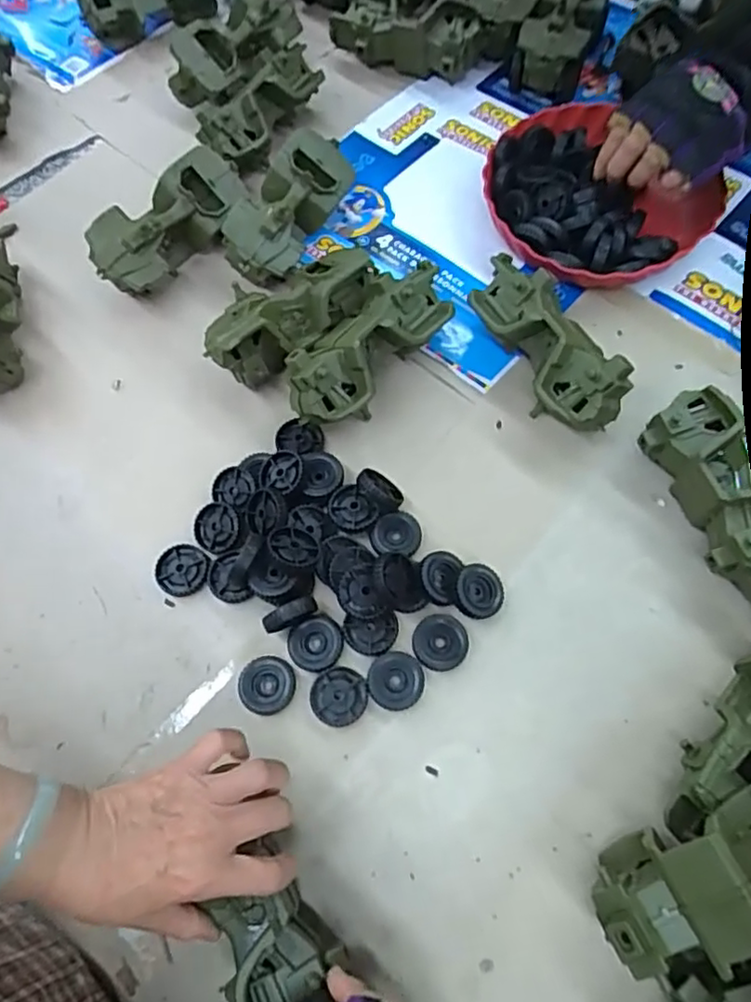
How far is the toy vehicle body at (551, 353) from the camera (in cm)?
58.0
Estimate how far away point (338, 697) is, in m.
0.49
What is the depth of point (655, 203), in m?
0.64
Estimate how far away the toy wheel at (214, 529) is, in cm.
54.5
